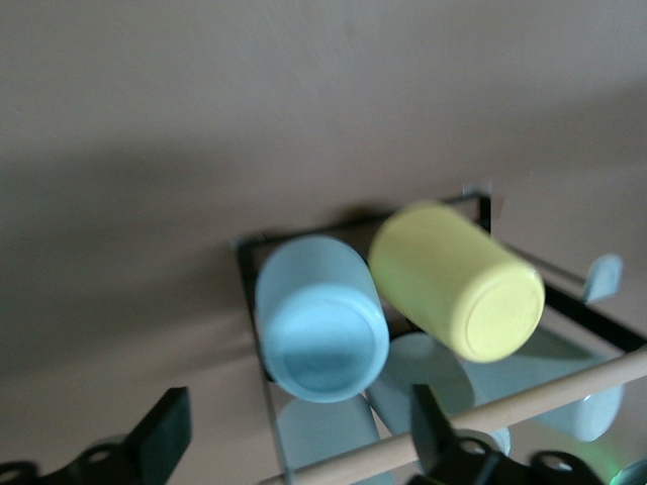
relative position of the yellow cup at (460, 284) wrt fingertips in gripper coords
A) right 77 mm, down 41 mm, forward 34 mm
B) left 77 mm, down 41 mm, forward 34 mm
C) right 77 mm, up 41 mm, forward 34 mm
D) left 77 mm, up 41 mm, forward 34 mm
-> C
relative position of the light blue cup at (321, 325) wrt fingertips in gripper coords
A) right 8 mm, up 25 mm, forward 17 mm
B) right 8 mm, down 25 mm, forward 17 mm
-> A
